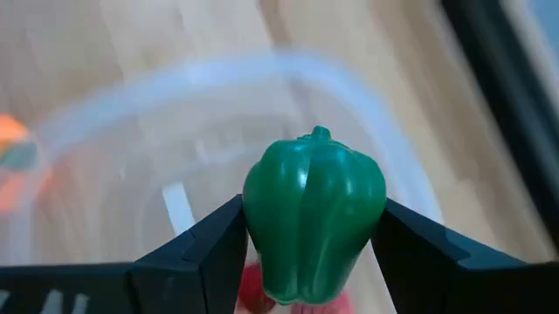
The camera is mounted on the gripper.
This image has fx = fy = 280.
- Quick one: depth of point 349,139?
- That's 15.5cm.
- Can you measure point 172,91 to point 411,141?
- About 13.5cm apart.
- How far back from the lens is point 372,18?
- 15.9cm.
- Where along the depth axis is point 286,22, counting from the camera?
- Maybe 16.0cm.
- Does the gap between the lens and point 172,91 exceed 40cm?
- No.
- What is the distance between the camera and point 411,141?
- Around 15.4cm.
